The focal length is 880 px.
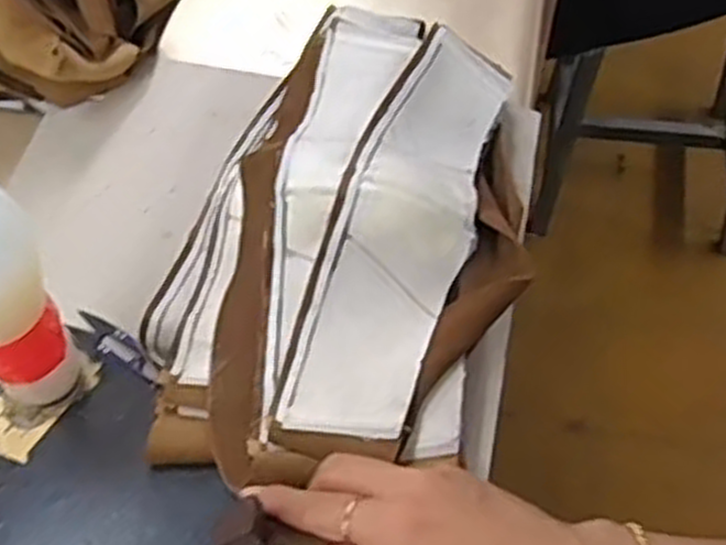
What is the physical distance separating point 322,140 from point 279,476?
8.69 inches

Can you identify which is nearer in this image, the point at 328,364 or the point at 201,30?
the point at 328,364

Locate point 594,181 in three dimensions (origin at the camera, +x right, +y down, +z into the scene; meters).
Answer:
(0.402, -0.159, 1.508)

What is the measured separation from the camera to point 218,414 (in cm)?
52.1

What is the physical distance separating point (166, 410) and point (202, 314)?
62mm

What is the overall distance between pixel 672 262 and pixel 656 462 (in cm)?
34.9

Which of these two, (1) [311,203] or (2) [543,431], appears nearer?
(1) [311,203]

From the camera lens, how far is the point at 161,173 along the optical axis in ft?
2.194

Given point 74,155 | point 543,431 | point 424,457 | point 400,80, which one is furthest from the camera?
point 543,431

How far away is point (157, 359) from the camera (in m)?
0.559

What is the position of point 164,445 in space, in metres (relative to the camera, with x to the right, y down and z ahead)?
(-0.115, 0.100, 0.515)

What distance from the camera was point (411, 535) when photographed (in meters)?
0.368

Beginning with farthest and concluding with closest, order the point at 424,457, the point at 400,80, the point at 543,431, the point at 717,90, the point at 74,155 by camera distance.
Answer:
the point at 717,90 → the point at 543,431 → the point at 74,155 → the point at 400,80 → the point at 424,457

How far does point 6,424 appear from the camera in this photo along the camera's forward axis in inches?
21.13

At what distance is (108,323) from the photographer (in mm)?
601

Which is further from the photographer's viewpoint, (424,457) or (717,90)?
(717,90)

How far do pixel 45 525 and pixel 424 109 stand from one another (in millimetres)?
362

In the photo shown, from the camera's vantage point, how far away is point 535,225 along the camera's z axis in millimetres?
1458

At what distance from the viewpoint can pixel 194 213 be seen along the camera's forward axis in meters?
0.647

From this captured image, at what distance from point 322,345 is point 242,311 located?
6.0cm

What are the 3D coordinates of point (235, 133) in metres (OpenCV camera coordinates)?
(-0.098, -0.107, 0.677)

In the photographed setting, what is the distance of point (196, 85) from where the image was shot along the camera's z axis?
0.708 m

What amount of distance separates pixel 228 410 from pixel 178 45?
0.360m
